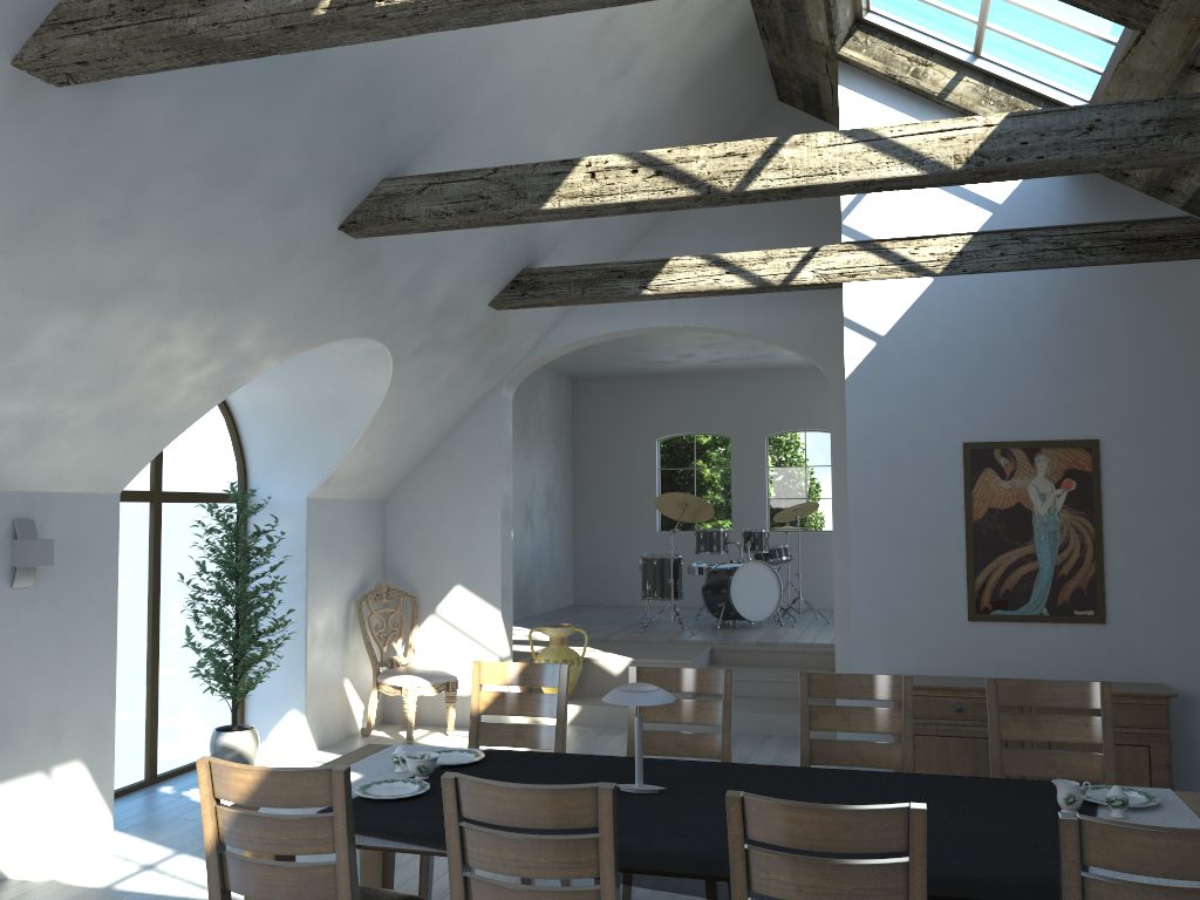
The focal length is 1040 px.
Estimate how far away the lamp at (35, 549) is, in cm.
497.0
